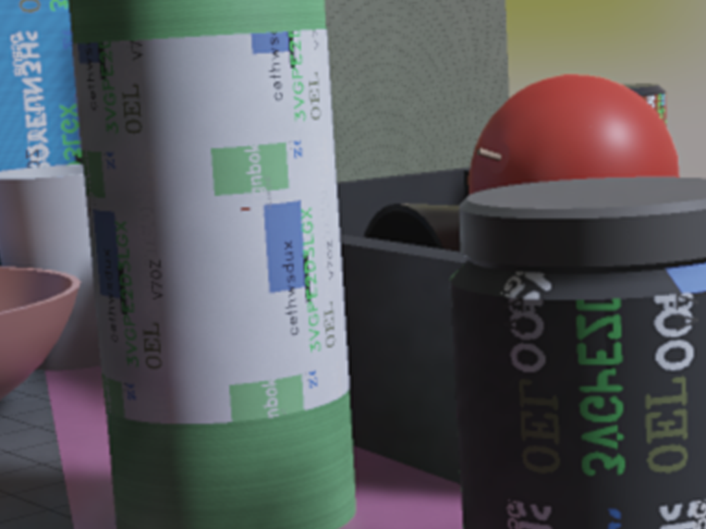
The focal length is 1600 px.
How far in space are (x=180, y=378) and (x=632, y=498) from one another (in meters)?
0.153

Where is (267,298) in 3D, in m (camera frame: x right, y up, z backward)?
(-0.025, -0.010, -0.462)

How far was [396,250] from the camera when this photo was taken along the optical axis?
545 mm

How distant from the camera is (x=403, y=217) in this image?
0.678m

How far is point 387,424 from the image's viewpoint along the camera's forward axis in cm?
56.2

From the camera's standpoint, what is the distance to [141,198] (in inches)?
18.04

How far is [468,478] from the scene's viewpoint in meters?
0.392

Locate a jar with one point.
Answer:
[612,411]

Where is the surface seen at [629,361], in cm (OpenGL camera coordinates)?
(6.2, -2.2, -35.9)

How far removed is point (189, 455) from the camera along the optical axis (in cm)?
46.6

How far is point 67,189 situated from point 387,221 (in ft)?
0.512

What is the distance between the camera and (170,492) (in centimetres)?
47.0

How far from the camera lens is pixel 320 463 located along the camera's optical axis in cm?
47.9
